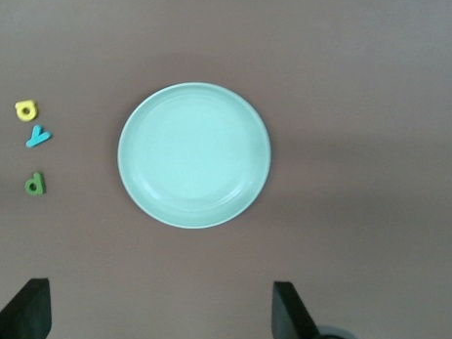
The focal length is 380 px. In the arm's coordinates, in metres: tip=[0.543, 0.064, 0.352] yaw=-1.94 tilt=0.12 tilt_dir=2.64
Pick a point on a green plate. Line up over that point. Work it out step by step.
Green plate: pixel (194, 155)
Where the gripper would land: (183, 134)
Error right in the image ≈ 0.016 m
Error up in the image ≈ -0.030 m
Image right, in the arm's axes = (cos(yaw), sin(yaw)) = (cos(-1.94), sin(-1.94)) = (-0.361, -0.933)
Image up, in the arm's axes = (-sin(yaw), cos(yaw)) = (0.933, -0.361)
Move = error right × image right + error up × image up = 0.016 × (-0.361, -0.933) + (-0.030) × (0.933, -0.361) = (-0.034, -0.004) m
Target = tip + move = (0.543, 0.064) + (-0.034, -0.004) = (0.509, 0.060) m
Length of the move = √((-0.034)² + (-0.004)²) = 0.034 m
Lined up before the move (within 0.02 m)? 0.034 ≥ 0.02, so no
